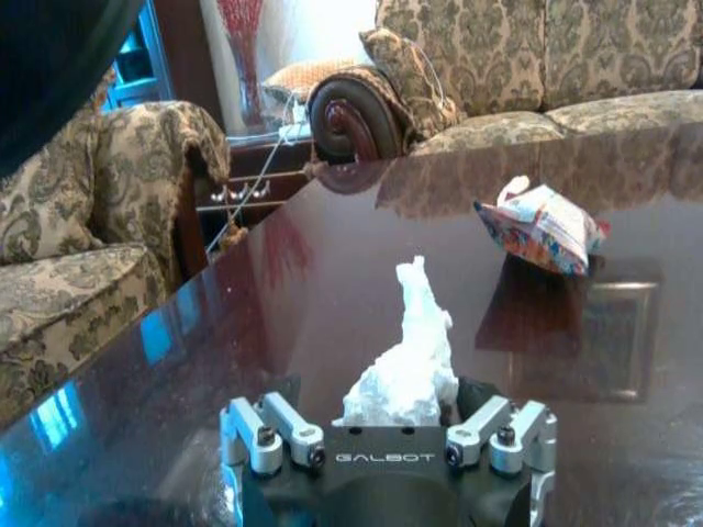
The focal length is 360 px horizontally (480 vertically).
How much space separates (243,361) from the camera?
25.2 centimetres

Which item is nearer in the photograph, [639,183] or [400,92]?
[639,183]

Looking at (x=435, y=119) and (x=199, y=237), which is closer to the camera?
(x=199, y=237)

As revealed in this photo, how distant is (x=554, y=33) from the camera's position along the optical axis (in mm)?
1461

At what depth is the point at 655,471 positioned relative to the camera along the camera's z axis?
0.484 ft

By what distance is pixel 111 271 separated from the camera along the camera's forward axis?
723mm

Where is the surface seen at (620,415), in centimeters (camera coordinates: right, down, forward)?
(12.8, 5.4, 17.2)

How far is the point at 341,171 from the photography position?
29.92 inches

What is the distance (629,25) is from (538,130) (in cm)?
66.8

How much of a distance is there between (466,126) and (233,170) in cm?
94.4

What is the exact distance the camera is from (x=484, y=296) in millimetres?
278

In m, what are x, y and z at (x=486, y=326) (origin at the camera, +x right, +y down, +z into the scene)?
(0.090, 0.030, 0.246)

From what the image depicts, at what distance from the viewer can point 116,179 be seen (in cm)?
87.2

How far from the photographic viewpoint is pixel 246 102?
2055mm

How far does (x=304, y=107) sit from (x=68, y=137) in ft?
2.72

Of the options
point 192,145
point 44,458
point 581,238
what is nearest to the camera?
point 44,458

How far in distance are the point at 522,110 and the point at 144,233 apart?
1454mm

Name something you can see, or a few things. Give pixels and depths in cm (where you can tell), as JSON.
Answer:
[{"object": "wrapper", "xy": [540, 225], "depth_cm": 27.3}, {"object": "wad", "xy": [403, 356]}]
